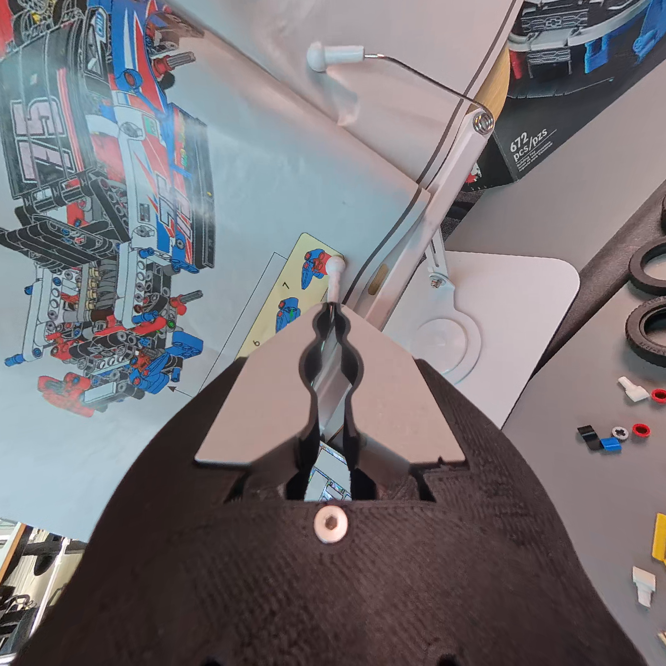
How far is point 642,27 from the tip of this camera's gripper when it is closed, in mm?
355

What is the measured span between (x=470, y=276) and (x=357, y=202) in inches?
8.54

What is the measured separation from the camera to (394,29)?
0.141 metres

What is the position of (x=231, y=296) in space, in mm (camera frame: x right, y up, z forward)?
(-51, 19, 142)

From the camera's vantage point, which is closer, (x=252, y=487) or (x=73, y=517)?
(x=252, y=487)

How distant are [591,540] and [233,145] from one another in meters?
0.296

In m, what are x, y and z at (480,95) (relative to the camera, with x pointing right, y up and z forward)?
(0.087, 0.140, 0.165)

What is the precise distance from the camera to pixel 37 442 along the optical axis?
13.2cm

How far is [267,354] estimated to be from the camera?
0.098m

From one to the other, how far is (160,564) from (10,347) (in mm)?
147

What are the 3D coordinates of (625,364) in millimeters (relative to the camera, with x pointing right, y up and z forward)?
(202, -21, 192)

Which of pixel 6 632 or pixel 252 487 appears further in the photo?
pixel 6 632

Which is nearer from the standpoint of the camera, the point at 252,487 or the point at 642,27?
the point at 252,487

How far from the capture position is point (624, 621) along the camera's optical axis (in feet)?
0.503

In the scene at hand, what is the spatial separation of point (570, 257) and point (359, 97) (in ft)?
0.745

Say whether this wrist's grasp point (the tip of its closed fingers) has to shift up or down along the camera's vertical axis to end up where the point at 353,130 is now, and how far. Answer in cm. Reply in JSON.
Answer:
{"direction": "up", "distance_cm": 8.5}

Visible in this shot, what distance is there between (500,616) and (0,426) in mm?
198

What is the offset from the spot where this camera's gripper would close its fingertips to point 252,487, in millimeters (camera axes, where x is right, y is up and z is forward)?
(-17, -47, -94)

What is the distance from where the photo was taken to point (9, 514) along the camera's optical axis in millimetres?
138

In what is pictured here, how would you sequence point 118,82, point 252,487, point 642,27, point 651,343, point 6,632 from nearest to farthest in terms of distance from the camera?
1. point 252,487
2. point 118,82
3. point 651,343
4. point 642,27
5. point 6,632

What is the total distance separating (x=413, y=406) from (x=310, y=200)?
10.4 centimetres

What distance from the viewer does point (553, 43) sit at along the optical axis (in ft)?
0.740

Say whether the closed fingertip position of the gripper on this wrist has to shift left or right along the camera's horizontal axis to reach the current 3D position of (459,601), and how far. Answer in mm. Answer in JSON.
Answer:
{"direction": "right", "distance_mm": 19}

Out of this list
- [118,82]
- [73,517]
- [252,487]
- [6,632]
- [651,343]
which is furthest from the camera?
[6,632]

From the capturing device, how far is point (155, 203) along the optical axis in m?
0.128

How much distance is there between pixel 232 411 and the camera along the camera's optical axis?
0.250ft

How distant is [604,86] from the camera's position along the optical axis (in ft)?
0.842
